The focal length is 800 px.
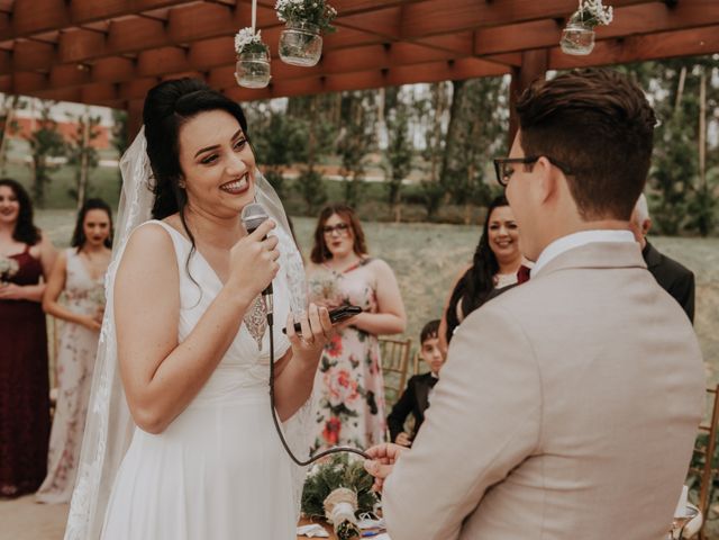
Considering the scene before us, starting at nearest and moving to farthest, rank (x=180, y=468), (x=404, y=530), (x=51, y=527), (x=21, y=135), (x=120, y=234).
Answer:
(x=404, y=530) < (x=180, y=468) < (x=120, y=234) < (x=51, y=527) < (x=21, y=135)

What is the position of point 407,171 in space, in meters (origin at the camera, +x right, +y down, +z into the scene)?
(0.85, -1.75, 14.18)

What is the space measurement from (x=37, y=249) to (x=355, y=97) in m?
12.0

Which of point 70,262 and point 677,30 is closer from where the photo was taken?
point 677,30

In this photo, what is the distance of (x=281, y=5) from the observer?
3.02 meters

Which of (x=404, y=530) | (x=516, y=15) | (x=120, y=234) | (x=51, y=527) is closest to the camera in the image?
(x=404, y=530)

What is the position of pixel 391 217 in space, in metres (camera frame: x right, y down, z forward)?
(0.57, -0.93, 14.16)

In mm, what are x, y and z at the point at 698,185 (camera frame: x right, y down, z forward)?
(5496, -1376, 12953)

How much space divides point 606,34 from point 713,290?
6878mm

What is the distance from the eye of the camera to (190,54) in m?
6.09

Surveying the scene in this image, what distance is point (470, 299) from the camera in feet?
13.5

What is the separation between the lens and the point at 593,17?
3.15 meters

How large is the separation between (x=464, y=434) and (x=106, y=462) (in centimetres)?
145

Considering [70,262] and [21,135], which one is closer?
[70,262]

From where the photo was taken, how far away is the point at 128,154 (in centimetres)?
251

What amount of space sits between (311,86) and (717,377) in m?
5.73

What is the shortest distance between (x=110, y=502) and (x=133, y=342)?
1.56 feet

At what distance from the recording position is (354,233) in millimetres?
5207

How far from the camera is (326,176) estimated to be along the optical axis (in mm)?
17062

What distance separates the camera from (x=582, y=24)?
3178 millimetres

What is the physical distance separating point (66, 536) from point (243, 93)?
5.14m

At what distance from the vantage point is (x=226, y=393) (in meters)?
2.03
